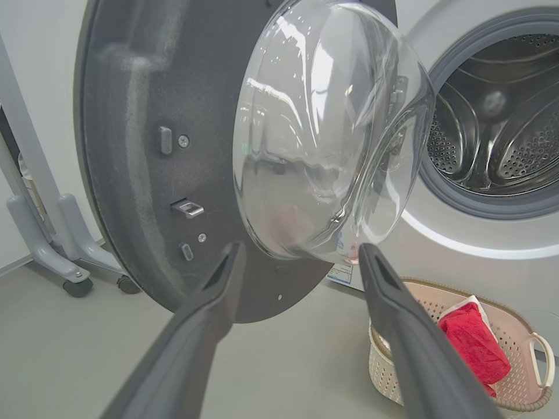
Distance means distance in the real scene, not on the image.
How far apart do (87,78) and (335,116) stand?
0.174 meters

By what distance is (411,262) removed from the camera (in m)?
0.594

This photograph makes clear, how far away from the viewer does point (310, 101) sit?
237 mm

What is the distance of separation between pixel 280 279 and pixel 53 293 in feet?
2.332

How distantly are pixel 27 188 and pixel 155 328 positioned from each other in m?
0.497

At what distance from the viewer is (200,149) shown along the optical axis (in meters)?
0.197

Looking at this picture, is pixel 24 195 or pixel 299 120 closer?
pixel 299 120

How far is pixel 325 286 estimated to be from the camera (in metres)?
0.751

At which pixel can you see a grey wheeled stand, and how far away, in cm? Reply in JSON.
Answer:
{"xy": [50, 244], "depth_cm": 81.1}

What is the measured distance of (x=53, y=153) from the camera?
72.9 cm

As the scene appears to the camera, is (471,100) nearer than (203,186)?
No

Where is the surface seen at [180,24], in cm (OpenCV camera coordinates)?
(-5.5, -10.2, 16.6)

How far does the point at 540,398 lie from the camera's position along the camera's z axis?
360 millimetres

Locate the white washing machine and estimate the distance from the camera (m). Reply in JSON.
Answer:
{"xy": [546, 279], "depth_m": 0.466}

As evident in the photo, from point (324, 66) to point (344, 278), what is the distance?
577 millimetres

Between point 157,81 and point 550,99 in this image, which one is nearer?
point 157,81

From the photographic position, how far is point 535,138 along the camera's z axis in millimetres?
663

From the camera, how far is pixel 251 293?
289mm

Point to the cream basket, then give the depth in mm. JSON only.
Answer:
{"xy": [522, 344], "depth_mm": 458}

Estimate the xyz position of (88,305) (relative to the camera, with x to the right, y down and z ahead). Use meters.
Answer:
(-0.456, 0.230, 0.704)

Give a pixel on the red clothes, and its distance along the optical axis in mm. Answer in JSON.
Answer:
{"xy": [476, 344], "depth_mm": 442}
